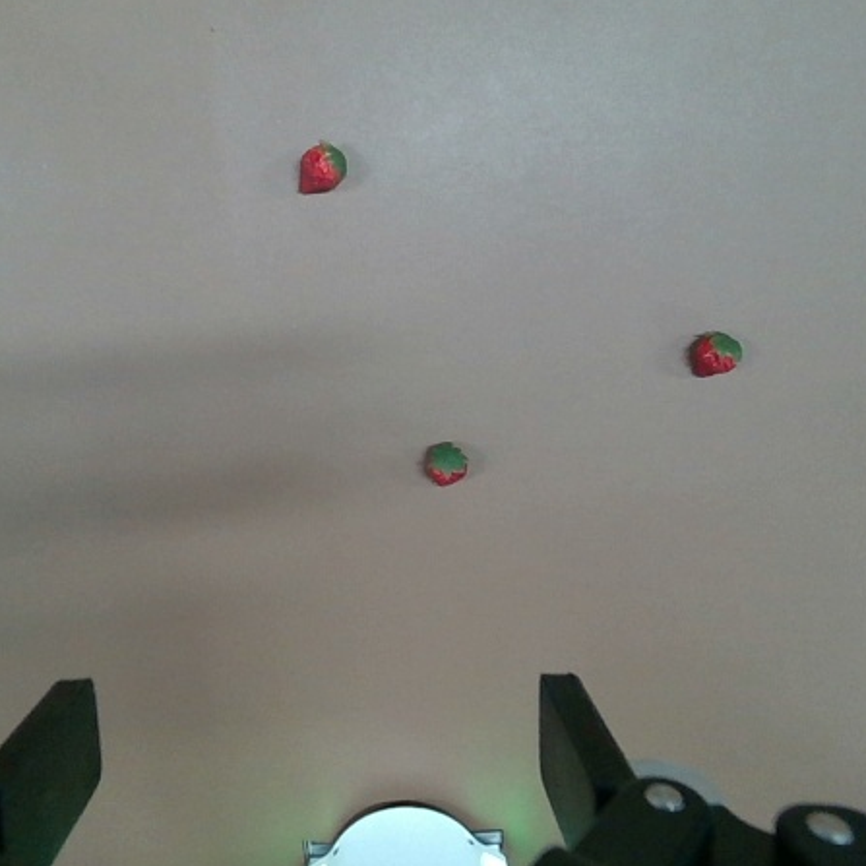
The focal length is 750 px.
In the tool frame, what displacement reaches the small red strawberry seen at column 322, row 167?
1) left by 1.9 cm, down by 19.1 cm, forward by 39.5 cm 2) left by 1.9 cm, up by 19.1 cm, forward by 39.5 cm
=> 2
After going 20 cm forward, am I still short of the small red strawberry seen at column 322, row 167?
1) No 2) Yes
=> 2
